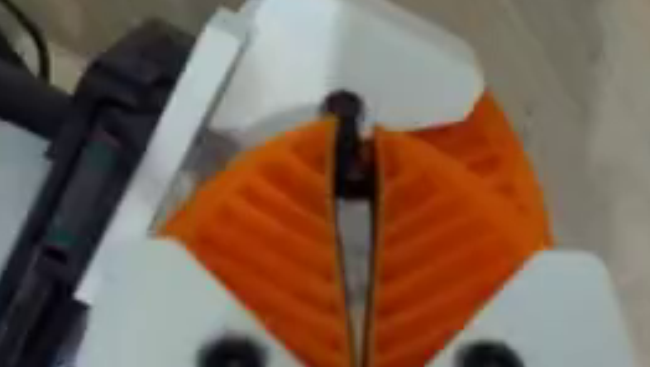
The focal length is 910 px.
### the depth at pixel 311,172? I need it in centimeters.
About 16.6 cm.

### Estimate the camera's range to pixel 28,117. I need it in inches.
Maybe 8.3 in.

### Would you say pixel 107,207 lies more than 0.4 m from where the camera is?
no

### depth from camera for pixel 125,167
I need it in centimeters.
Looks like 19.6 cm.

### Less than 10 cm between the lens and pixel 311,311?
no

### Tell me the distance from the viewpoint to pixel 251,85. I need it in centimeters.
Around 20.0 cm.

